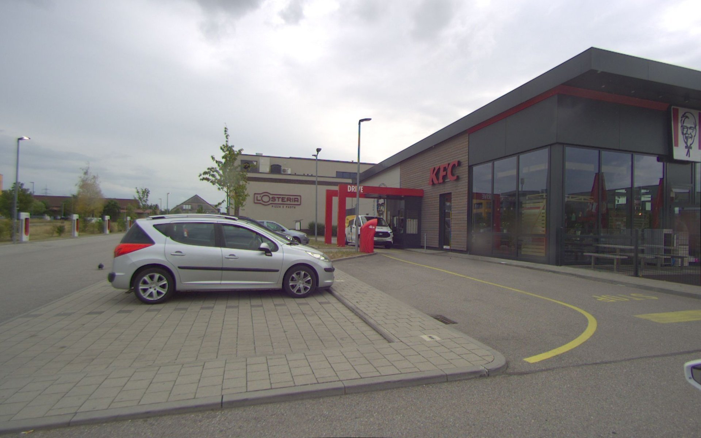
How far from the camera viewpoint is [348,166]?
49.2m

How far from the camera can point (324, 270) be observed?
7.16 metres

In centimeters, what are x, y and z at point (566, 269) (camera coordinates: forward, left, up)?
(1066, -634, -136)

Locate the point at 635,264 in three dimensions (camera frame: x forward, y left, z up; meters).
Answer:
(12.35, -9.68, -1.41)

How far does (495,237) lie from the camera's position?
23.0 metres

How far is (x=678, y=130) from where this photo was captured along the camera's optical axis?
1406 centimetres

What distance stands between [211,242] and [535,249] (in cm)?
1764

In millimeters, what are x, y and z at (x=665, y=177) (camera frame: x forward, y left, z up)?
(14223, -12374, 1662)

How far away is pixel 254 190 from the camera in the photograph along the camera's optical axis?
138 feet

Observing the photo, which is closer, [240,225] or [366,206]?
[240,225]

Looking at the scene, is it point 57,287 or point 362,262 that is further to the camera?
point 362,262

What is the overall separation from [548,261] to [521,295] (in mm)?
6251

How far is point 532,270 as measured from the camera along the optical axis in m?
10.9

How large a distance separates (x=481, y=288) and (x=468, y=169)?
34.1 ft

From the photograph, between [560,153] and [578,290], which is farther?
[560,153]

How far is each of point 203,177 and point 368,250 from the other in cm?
810

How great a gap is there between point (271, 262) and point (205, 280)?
1.18 meters

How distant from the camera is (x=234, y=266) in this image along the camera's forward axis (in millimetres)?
6508

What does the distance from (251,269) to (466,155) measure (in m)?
13.3

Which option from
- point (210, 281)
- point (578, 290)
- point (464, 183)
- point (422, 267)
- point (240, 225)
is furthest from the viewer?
point (464, 183)

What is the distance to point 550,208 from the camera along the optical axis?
1264 cm

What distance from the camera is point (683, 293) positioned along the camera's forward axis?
7.69 meters

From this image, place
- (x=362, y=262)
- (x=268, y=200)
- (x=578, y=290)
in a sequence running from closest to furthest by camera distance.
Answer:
(x=578, y=290)
(x=362, y=262)
(x=268, y=200)
